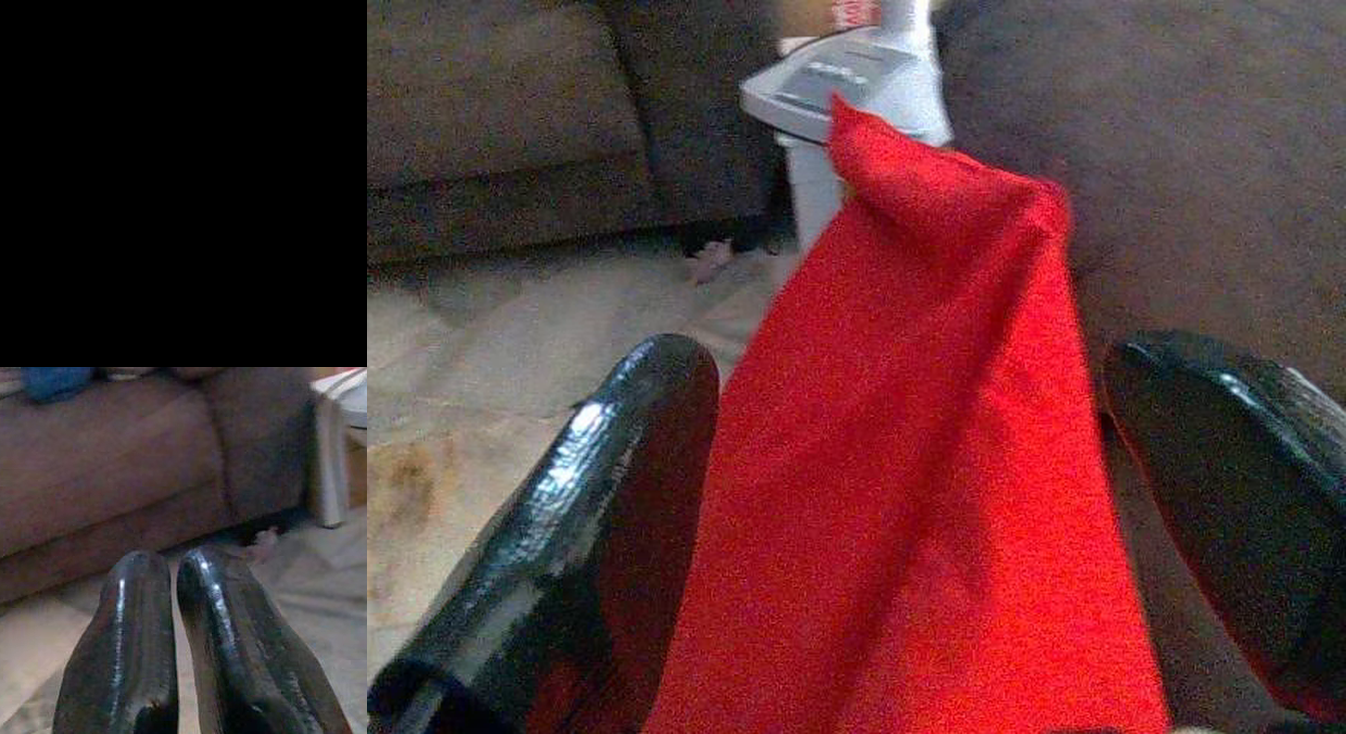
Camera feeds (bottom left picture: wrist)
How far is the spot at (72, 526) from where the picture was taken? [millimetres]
Somewhere near 899 mm.

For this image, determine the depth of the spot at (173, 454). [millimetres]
I'd say 867 mm.

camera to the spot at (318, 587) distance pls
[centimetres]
About 93.1 cm from the camera.

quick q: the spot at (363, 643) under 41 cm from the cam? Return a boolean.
False

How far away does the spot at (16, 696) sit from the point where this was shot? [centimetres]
The depth is 87.0 cm.

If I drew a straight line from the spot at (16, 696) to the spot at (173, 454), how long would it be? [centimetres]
Straight line: 58.2 cm.

